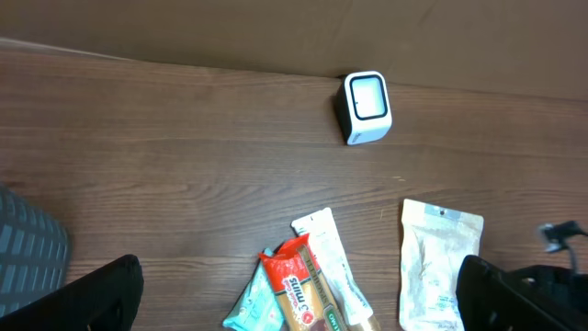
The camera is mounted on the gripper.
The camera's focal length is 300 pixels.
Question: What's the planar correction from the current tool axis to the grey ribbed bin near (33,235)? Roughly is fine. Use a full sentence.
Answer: To line the gripper up with the grey ribbed bin near (33,235) in its own frame, it should move 12 inches to the left and 6 inches down.

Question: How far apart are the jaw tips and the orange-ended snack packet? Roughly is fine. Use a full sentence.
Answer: The gap between the jaw tips and the orange-ended snack packet is about 15 inches.

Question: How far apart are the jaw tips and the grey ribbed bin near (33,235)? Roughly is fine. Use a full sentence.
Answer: From the end effector fingertips to the grey ribbed bin it is 16 inches.

